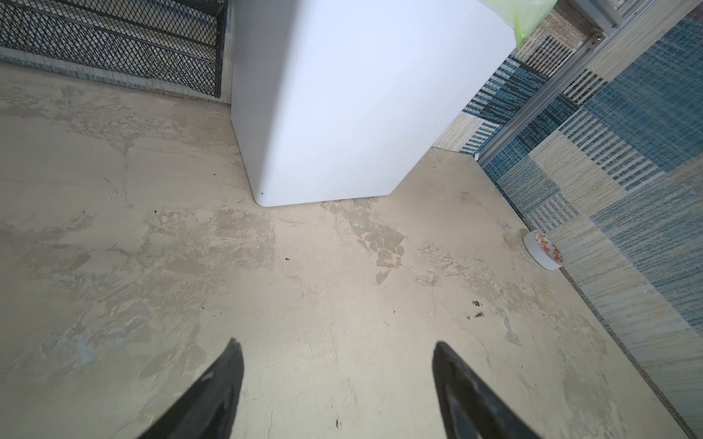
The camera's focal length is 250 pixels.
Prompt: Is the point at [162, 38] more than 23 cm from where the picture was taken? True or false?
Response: True

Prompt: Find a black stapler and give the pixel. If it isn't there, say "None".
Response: None

